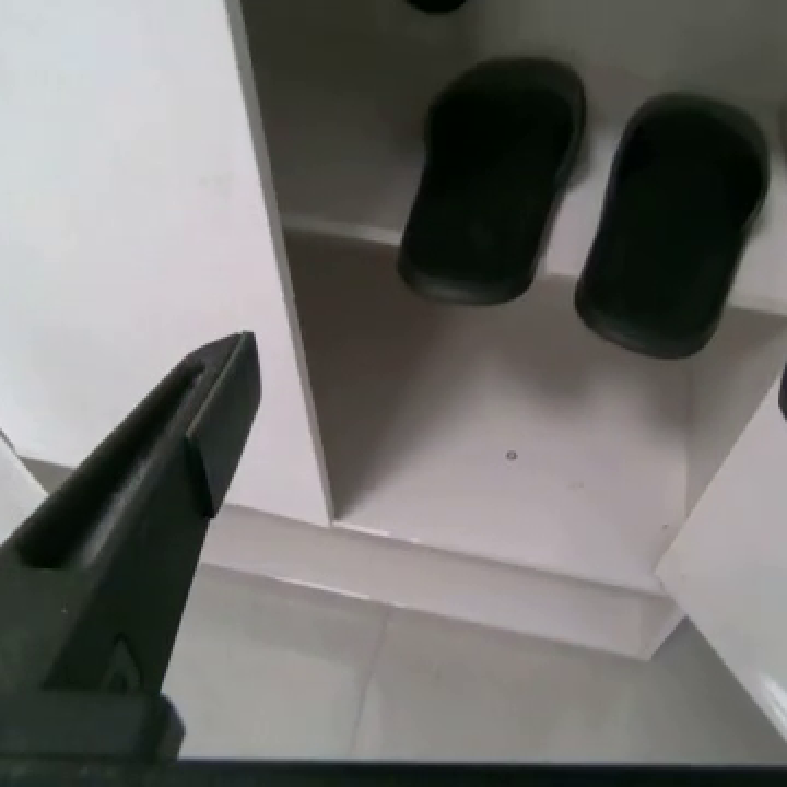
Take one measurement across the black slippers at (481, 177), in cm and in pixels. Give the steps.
Actual span ≈ 7.7 cm
Edge pixels: (425, 166), (562, 194)
Apparent span = sqrt((562 - 425)^2 + (194 - 166)^2) = 140 px
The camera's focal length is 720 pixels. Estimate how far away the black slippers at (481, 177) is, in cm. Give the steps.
Distance = focal length * actual span / apparent span = 720 * 7.7 / 140 = 39.6 cm
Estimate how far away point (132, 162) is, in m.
0.31
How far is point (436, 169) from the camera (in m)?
0.40
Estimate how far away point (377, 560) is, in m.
0.62
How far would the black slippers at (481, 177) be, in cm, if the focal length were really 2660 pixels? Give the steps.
Distance = focal length * actual span / apparent span = 2660 * 7.7 / 140 = 146.3 cm
